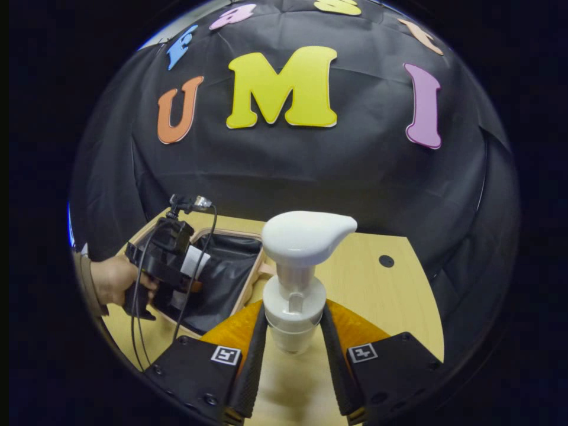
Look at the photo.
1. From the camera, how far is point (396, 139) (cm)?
The camera is 50.5 cm from point (396, 139).
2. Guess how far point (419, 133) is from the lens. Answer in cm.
The depth is 46.9 cm.
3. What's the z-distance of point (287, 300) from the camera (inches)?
It's roughly 3.9 in from the lens.
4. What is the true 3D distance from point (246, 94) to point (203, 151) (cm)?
Roughly 27.6 cm.
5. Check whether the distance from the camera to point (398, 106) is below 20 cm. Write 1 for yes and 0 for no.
0
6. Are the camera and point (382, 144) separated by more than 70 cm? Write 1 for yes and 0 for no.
0
